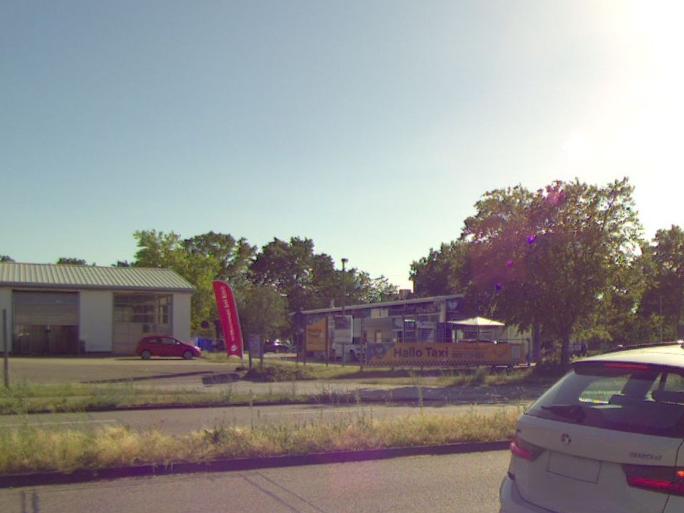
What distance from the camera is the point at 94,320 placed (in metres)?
55.1

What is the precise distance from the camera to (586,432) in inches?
136

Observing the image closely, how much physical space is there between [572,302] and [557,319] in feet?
3.80

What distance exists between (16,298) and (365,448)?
162 feet

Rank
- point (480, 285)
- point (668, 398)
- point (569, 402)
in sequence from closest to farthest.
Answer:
1. point (668, 398)
2. point (569, 402)
3. point (480, 285)

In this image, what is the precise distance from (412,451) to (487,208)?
2333cm

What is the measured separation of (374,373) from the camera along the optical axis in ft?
98.6

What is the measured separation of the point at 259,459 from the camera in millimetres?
8622

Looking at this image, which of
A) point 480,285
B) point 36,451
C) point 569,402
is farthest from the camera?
point 480,285

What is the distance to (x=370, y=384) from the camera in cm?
2656

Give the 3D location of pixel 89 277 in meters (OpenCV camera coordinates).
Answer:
(-16.77, 1.50, 55.11)

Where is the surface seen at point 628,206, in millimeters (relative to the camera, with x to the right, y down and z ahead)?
(12352, -2169, 31674)

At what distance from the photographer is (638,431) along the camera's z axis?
127 inches

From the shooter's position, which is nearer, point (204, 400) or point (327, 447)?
point (327, 447)

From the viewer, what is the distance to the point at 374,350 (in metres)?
34.0

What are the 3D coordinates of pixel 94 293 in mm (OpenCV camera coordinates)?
(-16570, 2583, 55305)

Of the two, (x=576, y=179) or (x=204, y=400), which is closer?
(x=204, y=400)

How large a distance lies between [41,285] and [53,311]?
1.78 m

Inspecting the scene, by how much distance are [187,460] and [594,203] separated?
28.0m

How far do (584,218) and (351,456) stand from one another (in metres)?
27.7

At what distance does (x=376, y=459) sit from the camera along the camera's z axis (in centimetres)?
872

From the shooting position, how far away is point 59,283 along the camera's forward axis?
5444 centimetres
